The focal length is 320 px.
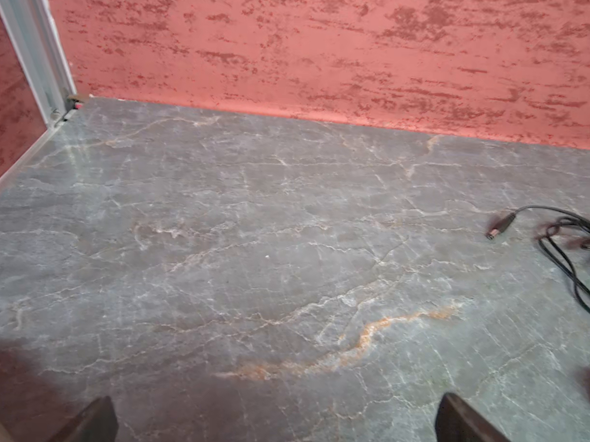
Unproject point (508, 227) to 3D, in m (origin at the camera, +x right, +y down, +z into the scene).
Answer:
(0.195, 0.006, 0.314)

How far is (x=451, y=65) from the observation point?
40.7 cm

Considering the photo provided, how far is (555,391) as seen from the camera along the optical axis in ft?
0.70

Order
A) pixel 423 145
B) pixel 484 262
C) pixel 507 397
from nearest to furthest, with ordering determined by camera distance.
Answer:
1. pixel 507 397
2. pixel 484 262
3. pixel 423 145

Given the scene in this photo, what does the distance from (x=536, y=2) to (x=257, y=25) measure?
298 mm

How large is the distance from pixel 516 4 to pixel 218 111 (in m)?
0.35

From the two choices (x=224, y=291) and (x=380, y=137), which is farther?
(x=380, y=137)

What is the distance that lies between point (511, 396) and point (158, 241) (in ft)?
0.85

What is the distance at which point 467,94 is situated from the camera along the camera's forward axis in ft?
1.41

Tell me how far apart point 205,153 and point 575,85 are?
453mm

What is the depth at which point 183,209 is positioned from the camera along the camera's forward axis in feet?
0.92

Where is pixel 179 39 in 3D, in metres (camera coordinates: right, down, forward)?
(-0.139, -0.202, 0.383)

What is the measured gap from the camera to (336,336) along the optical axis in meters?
0.22

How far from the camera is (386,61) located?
40.4 cm

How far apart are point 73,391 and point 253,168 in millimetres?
228

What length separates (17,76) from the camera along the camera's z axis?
0.36 m

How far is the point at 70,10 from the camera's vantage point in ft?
1.19

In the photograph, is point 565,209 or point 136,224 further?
point 565,209

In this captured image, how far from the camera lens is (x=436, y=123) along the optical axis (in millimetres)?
458

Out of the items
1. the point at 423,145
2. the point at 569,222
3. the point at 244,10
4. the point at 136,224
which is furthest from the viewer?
the point at 423,145

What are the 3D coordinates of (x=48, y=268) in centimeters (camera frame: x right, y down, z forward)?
(-17.8, 3.2, 22.3)

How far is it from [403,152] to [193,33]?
0.28 meters

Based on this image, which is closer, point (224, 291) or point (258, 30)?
point (224, 291)
